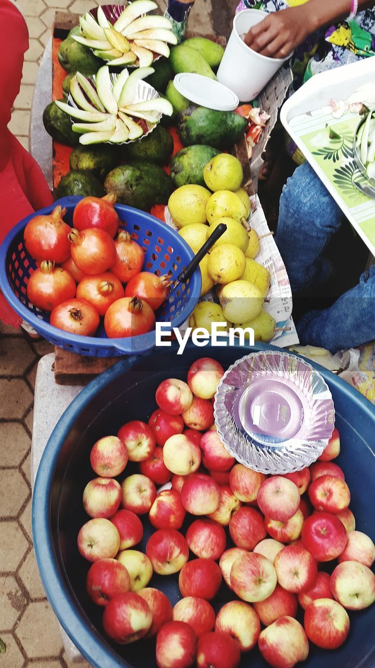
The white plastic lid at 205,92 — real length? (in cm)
12.8

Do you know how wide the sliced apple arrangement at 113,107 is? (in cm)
19.2

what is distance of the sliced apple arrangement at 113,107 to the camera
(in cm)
111.5

